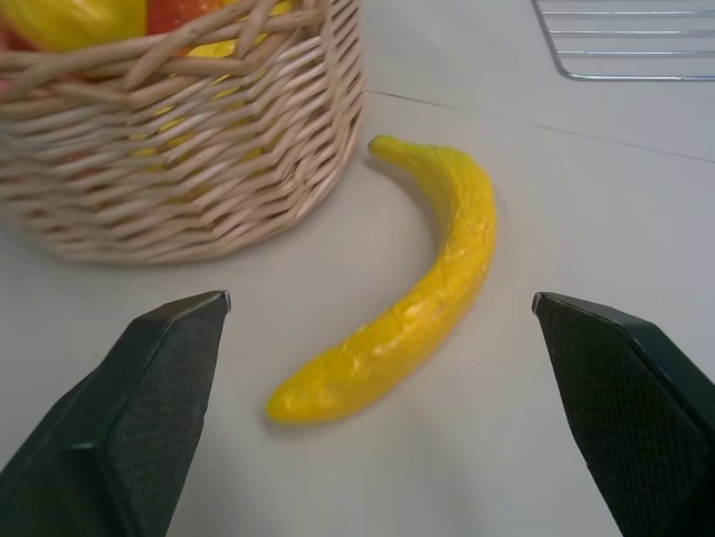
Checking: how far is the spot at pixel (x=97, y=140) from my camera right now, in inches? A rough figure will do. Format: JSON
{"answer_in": 6}
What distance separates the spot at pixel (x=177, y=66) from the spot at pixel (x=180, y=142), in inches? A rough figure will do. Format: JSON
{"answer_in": 1}
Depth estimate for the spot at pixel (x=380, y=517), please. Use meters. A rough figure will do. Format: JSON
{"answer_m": 0.15}
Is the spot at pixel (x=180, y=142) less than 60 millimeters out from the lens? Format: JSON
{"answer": false}
